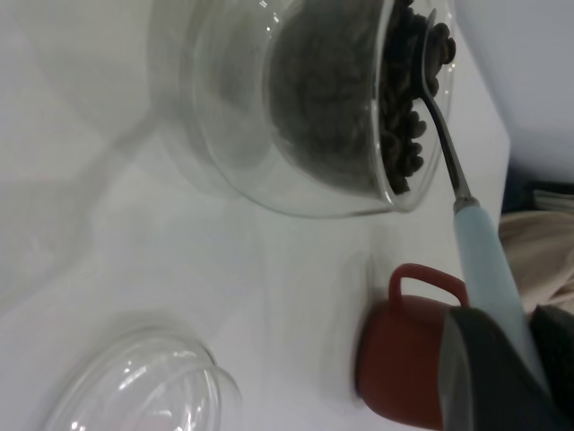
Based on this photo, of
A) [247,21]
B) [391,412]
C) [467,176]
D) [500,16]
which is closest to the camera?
[247,21]

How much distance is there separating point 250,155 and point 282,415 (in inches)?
6.05

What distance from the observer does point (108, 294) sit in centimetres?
18.4

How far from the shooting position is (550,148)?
36.15 inches

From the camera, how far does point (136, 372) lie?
0.658 feet

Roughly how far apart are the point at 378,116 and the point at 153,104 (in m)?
0.08

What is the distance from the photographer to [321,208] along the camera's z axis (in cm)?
31.8

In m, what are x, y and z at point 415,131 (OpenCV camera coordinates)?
(0.046, -0.034, 0.208)

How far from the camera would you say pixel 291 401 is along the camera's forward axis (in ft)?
1.04

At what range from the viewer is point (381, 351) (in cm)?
38.5

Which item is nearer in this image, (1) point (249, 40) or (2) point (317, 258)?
(1) point (249, 40)

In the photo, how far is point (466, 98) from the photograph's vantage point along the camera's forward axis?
0.61m

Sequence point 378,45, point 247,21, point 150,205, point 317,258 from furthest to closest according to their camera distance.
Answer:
point 317,258 → point 247,21 → point 150,205 → point 378,45

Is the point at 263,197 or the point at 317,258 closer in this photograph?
the point at 263,197

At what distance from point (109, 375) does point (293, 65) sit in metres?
0.12

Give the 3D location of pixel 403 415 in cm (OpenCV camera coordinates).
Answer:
(7.6, 13.4, 38.3)

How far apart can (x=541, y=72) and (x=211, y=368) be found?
1.921 feet

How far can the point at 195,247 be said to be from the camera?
0.727 feet

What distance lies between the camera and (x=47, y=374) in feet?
0.55

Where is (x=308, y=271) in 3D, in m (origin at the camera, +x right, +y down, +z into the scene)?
(0.009, 0.029, 0.315)

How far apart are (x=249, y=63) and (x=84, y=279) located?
11.7 cm

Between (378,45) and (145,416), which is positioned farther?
(145,416)

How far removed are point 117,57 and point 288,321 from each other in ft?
0.57
